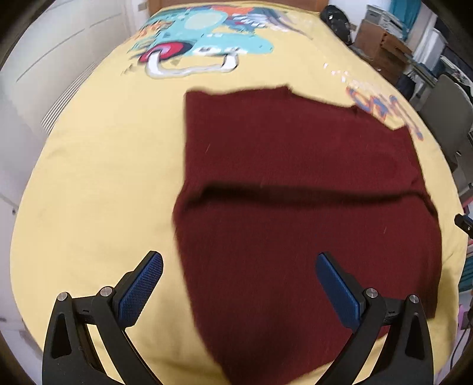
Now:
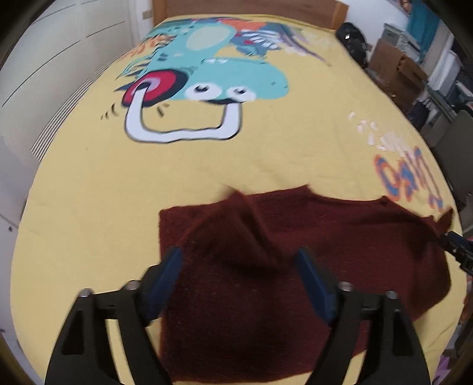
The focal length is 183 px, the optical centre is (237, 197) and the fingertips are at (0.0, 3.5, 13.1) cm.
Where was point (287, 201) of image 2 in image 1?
[273, 96]
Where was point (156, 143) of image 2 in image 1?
[175, 78]
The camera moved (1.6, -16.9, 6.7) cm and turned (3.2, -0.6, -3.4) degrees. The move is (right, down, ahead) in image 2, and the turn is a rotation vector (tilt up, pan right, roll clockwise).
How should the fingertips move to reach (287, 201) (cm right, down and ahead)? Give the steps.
Match in image 1: (273, 96)
Lens distortion: too large to triangulate
Depth by eye ≈ 23.0 cm
Right of the camera ≈ 6.5 cm
Down from the camera ≈ 0.5 cm
Offset = (right, down, depth) - fingertips = (6.5, 0.5, 23.0) - (0.0, 3.5, 13.1) = (6.5, -3.0, 9.9) cm
Would closing now pinch that exact spot? no
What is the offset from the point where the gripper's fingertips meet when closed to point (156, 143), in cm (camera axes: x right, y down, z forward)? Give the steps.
Match in image 1: (175, 78)
Lens distortion: too large to triangulate
Depth by eye ≈ 27.7 cm
Right of the camera ≈ -13.7 cm
Down from the camera ≈ -9.1 cm
Offset = (right, down, depth) - fingertips = (-13.7, -9.1, 27.7) - (0.0, 3.5, 13.1) = (-13.7, -12.6, 14.6) cm
Would closing now pinch that exact spot? no
